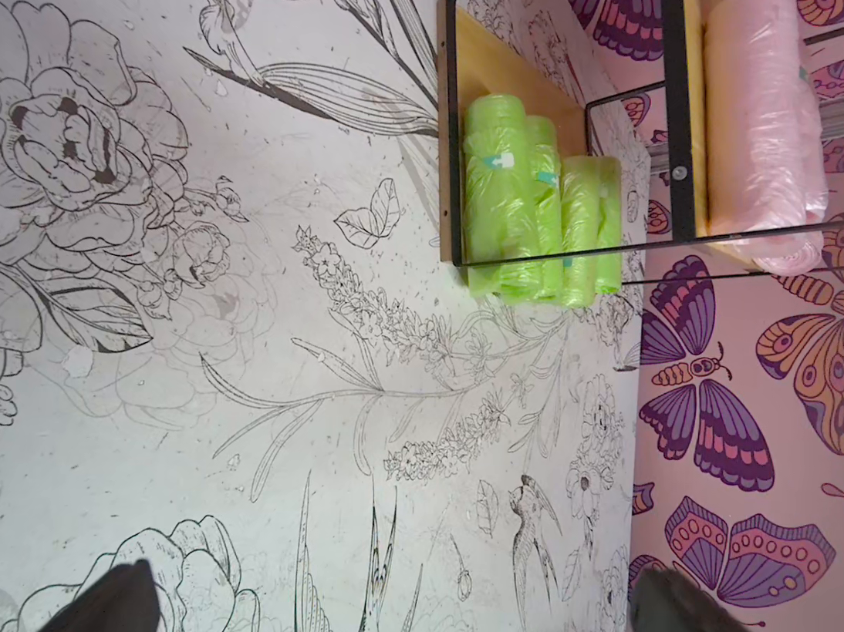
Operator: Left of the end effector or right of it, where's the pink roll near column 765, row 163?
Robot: Right!
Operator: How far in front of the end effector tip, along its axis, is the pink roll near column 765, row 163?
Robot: 237 mm more.
